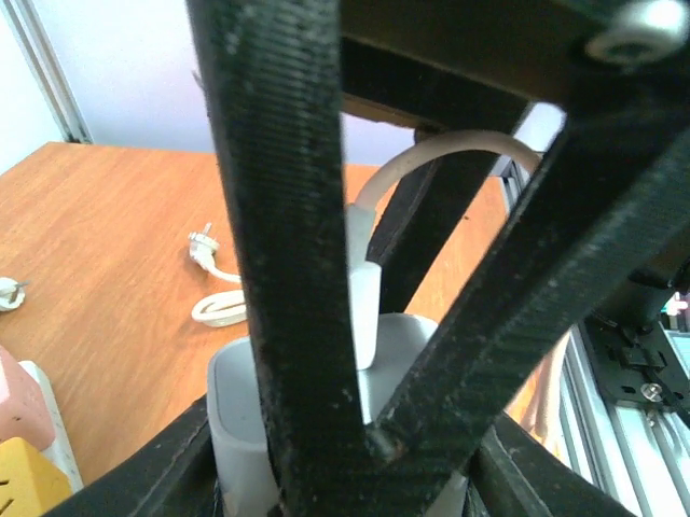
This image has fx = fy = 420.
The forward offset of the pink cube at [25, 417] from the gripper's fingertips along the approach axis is 12 centimetres.
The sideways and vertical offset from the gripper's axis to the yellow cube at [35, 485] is 16 centimetres to the left and 13 centimetres down.
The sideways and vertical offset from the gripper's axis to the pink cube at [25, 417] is 20 centimetres to the left and 13 centimetres down.
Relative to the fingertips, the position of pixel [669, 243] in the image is higher.
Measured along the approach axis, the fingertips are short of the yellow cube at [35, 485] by 7 centimetres.
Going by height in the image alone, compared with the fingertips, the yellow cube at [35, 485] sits lower.
